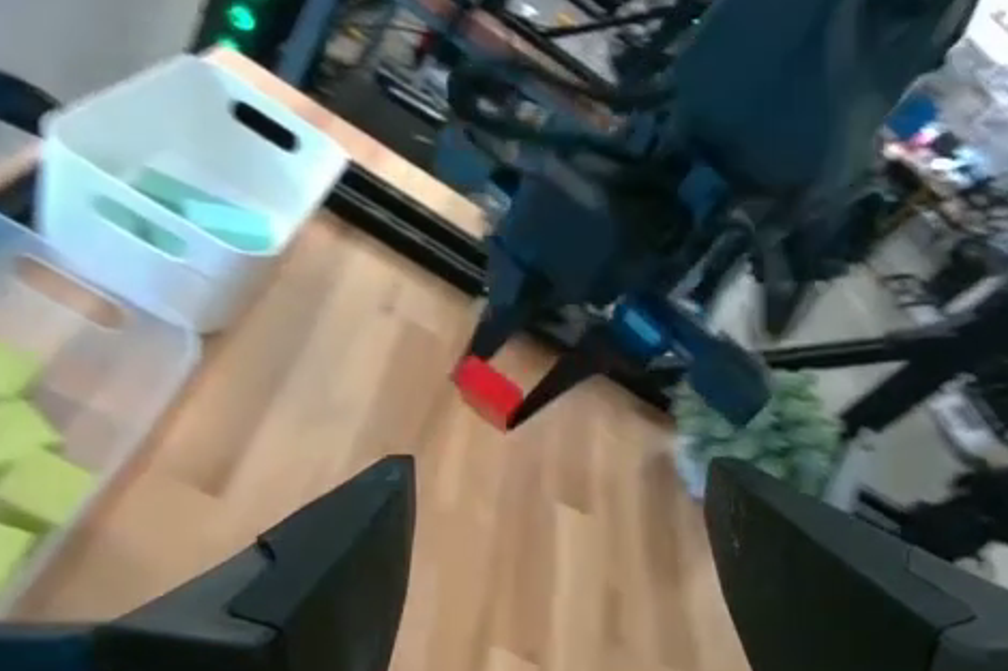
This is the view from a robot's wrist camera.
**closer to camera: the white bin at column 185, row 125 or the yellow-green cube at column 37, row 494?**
the yellow-green cube

